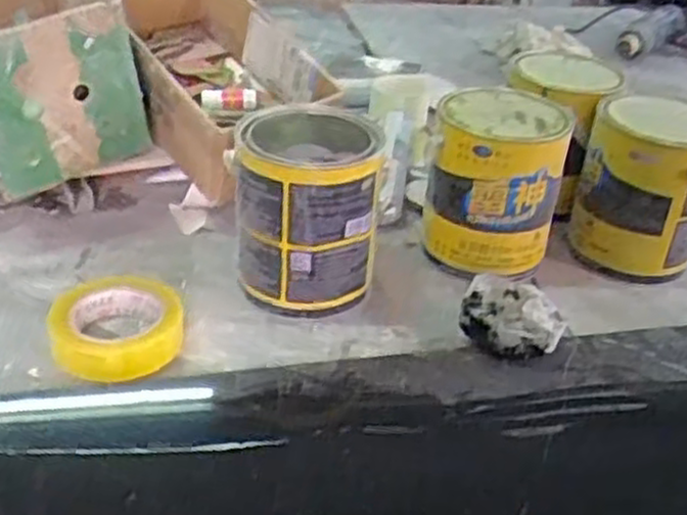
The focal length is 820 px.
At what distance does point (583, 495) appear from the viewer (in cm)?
63.8

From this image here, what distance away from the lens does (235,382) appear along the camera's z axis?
2.309 feet

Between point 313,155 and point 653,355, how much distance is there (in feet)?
1.285

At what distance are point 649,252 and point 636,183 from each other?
0.275 feet

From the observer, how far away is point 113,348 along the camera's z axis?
0.713 meters

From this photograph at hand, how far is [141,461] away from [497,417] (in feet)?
0.969

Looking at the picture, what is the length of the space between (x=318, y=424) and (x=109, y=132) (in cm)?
39.3

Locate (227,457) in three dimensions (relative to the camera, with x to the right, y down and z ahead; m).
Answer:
(-0.091, 0.157, 0.643)

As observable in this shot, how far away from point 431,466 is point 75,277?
42.7cm

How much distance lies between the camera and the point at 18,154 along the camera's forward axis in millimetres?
813

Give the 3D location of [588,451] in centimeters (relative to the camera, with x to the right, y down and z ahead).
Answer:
(20.6, 16.3, 67.8)

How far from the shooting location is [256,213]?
756 millimetres

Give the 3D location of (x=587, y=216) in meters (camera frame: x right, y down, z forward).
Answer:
(0.271, -0.046, 0.898)

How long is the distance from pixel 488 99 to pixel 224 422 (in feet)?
1.497

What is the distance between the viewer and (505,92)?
912mm

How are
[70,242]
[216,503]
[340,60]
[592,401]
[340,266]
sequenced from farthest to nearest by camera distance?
[340,60] > [70,242] > [340,266] > [592,401] > [216,503]

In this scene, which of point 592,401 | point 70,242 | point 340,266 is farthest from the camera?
point 70,242

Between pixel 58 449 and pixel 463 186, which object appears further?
pixel 463 186

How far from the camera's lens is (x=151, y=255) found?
87.5 centimetres

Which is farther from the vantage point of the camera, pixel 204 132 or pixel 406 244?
pixel 406 244

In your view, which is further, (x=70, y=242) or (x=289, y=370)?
(x=70, y=242)

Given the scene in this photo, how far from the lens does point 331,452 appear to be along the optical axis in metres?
0.655

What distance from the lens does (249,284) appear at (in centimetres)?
79.5
